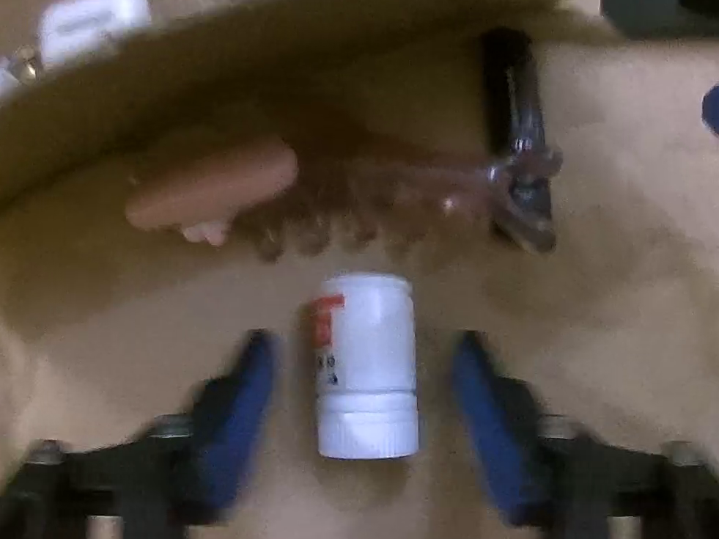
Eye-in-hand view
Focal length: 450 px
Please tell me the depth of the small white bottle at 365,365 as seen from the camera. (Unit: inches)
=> Roughly 4.1in.
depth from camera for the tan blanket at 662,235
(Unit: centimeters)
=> Roughly 14.4cm.
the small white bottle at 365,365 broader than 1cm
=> Yes.
